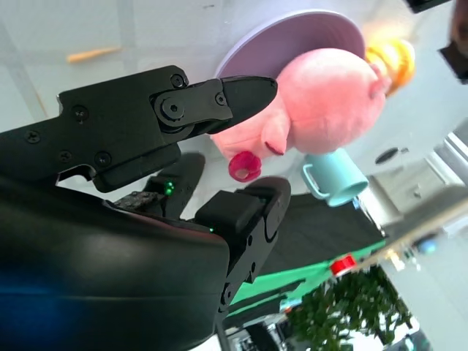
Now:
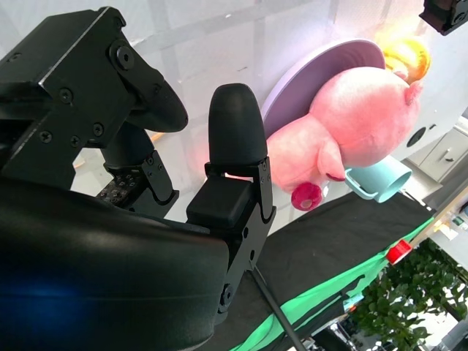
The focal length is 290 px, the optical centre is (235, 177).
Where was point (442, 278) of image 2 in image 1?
[381, 304]
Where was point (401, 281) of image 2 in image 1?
[343, 298]
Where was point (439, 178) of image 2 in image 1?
[402, 210]
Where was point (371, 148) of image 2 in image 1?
[321, 132]
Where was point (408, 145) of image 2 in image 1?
[376, 162]
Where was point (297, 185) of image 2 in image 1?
[238, 152]
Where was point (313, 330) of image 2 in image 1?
[245, 320]
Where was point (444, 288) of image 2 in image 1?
[380, 313]
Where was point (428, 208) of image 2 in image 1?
[382, 233]
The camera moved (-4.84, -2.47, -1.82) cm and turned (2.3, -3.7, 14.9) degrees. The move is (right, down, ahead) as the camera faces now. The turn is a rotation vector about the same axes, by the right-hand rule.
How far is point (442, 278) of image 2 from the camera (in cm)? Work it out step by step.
In image 1: (381, 304)
Lens distortion: small
Without the rotation = (381, 304) rotated by (-2.3, 3.7, -14.9) degrees = (439, 276)
Parallax in x = 439 − 442 = -3 px, too small to triangulate
Depth ≈ 297.5 cm
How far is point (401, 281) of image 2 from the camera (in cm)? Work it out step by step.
In image 1: (343, 298)
Lens distortion: small
Without the rotation = (343, 298) rotated by (-2.3, 3.7, -14.9) degrees = (397, 280)
Parallax in x = 397 − 401 = -4 px, too small to triangulate
Depth ≈ 311.2 cm
